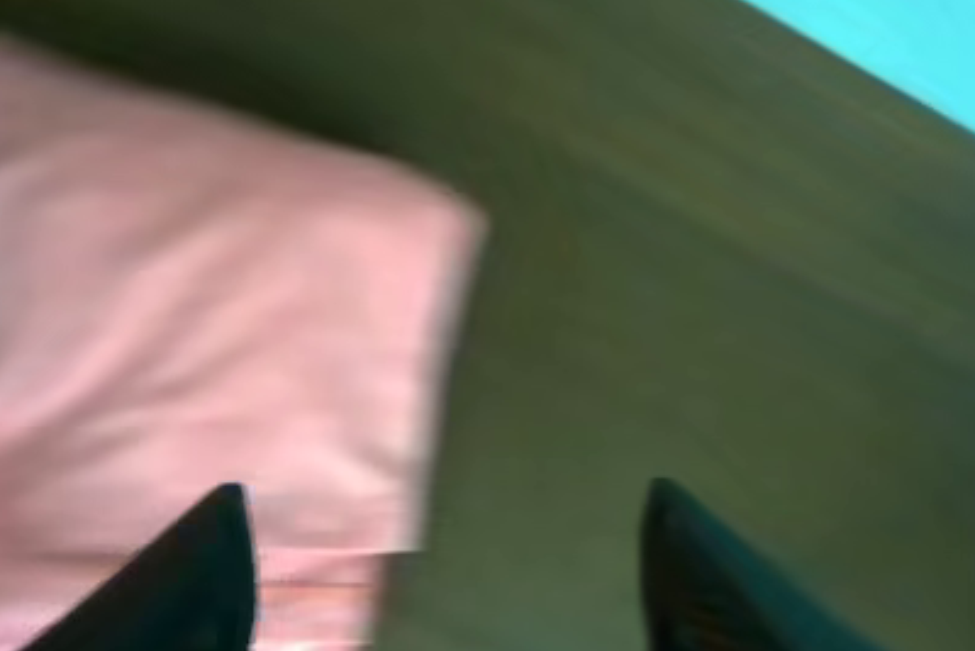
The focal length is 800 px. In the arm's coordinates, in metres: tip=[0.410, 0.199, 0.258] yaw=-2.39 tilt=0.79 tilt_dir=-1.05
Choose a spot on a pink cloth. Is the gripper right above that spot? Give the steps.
Pink cloth: pixel (127, 313)
Going straight down, the gripper lands at: (319, 502)
Gap right in the picture ≈ -0.072 m
Gap up in the picture ≈ 0.063 m
Picture right, in the arm's axes = (cos(yaw), sin(yaw)) = (cos(-2.39), sin(-2.39)) = (-0.731, -0.683)
Picture up, in the arm's axes = (-sin(yaw), cos(yaw)) = (0.683, -0.731)
Move = gap right × picture right + gap up × picture up = -0.072 × (-0.731, -0.683) + 0.063 × (0.683, -0.731) = (0.096, 0.003) m
New position = tip + move = (0.410, 0.199) + (0.096, 0.003) = (0.506, 0.202) m
Distance to move = √(0.096² + 0.003²) = 0.096 m
Lined up (within 0.02 m)? 0.096 ≥ 0.02, so no
